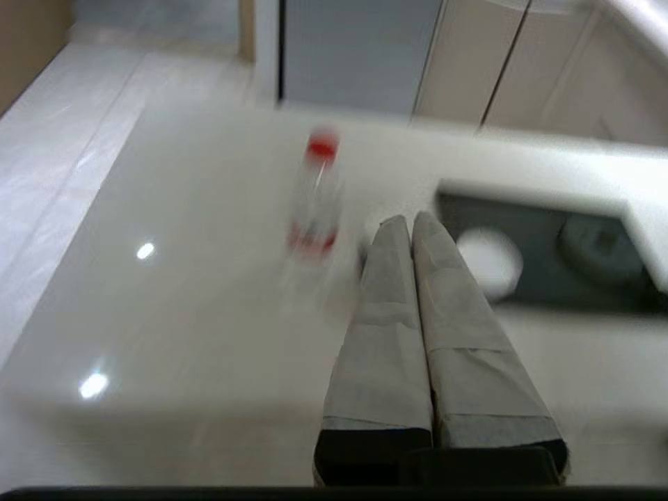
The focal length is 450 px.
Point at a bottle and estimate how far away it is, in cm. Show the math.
Position in the image: (309, 237)
Endpoints: (291, 210), (339, 216)
Apparent span = sqrt((339 - 291)^2 + (216 - 210)^2) = 48 px
True span ≈ 5.5 cm
Depth = focal length * true span / apparent span = 450 * 5.5 / 48 = 51.6 cm
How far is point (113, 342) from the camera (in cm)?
49.8
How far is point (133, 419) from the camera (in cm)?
47.0
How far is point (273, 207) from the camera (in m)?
0.691
